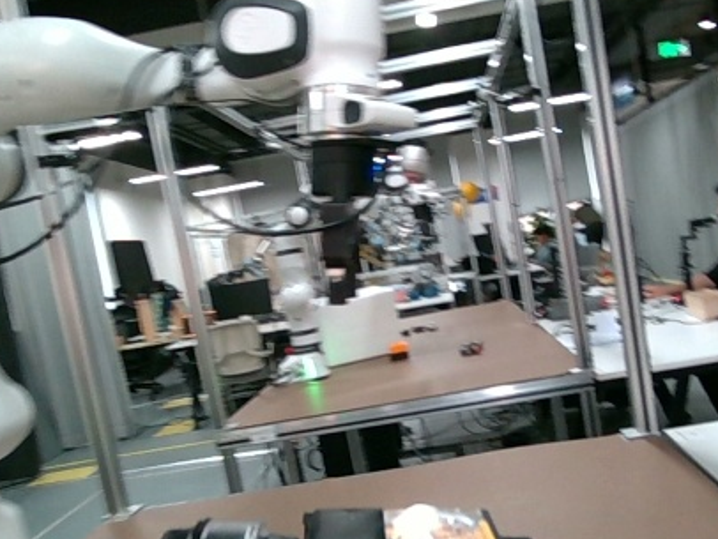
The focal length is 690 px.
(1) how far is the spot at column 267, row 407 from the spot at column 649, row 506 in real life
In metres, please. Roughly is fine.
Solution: They're about 1.56 metres apart.
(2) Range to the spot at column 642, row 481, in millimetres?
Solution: The spot at column 642, row 481 sits about 1123 millimetres away.
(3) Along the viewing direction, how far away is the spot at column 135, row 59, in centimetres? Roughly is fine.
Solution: Roughly 83 centimetres from the viewpoint.
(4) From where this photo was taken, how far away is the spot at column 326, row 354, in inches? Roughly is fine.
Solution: The camera is 113 inches from the spot at column 326, row 354.
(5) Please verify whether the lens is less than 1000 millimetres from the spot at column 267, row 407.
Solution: no
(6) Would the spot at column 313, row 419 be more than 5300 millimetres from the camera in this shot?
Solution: no
